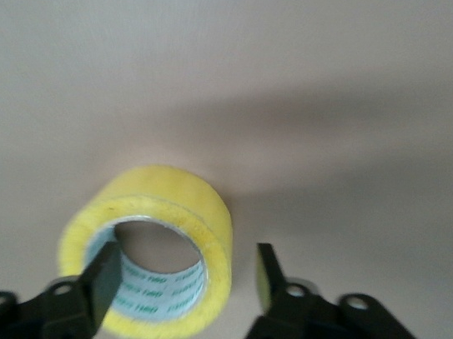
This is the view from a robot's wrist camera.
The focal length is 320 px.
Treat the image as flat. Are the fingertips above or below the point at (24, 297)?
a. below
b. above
b
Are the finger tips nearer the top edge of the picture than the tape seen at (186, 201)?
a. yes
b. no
b
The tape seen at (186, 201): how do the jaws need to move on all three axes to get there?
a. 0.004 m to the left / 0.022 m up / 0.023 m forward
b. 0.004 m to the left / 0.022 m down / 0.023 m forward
a
